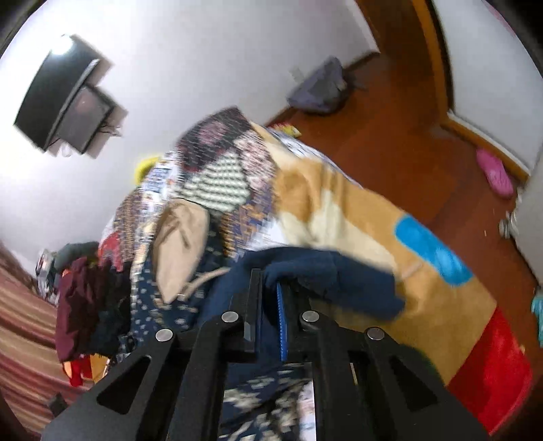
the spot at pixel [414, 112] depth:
81.2 centimetres
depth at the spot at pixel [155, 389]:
4.0 centimetres
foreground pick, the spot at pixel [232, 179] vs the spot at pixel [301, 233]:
the spot at pixel [301, 233]
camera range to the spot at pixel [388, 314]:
13.2 centimetres
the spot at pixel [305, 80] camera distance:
109.6 centimetres
